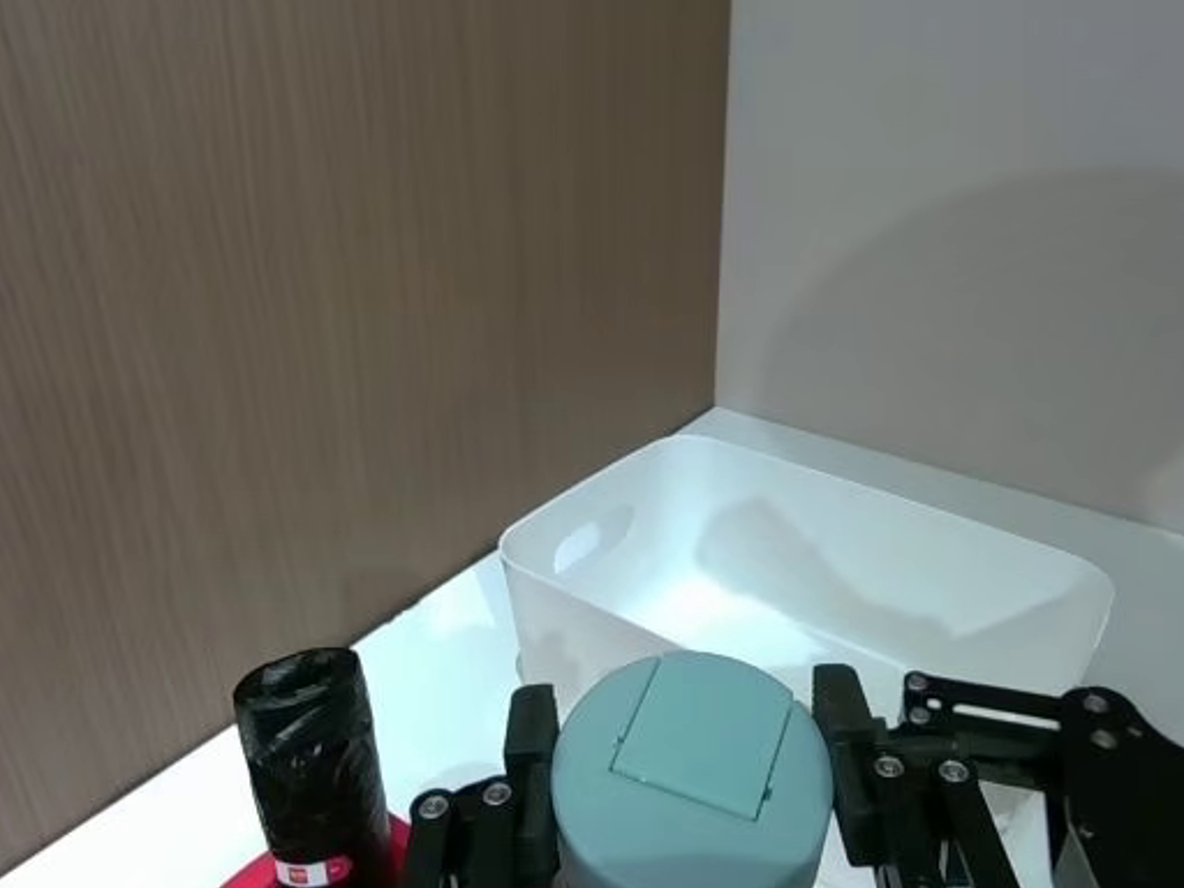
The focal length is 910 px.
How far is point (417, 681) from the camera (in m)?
0.575
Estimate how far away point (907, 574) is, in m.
0.570
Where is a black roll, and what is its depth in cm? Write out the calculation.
Position in the image: (304, 713)
Endpoints: (265, 829), (385, 805)
Size in pixels = sqrt((385 - 265)^2 + (829 - 805)^2) = 122 px
True size: about 4.7 cm
Depth = focal length * true size / size in pixels = 910 * 4.7 / 122 = 35.1 cm
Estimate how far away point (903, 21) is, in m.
0.715
